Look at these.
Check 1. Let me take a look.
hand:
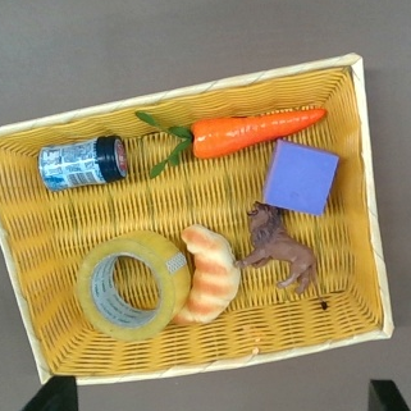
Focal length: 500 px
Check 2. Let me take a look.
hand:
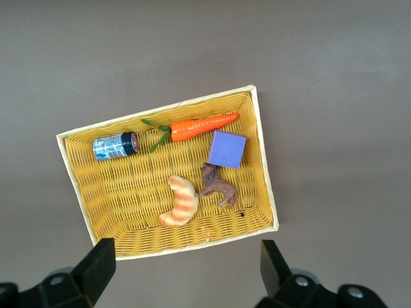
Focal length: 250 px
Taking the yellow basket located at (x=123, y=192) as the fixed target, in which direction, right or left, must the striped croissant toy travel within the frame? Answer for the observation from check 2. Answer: Left
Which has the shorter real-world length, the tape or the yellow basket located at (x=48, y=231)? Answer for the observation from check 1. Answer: The tape
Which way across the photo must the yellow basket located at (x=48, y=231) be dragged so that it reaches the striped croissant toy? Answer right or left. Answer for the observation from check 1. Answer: Right
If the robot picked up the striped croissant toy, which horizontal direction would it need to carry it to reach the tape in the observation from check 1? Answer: Left
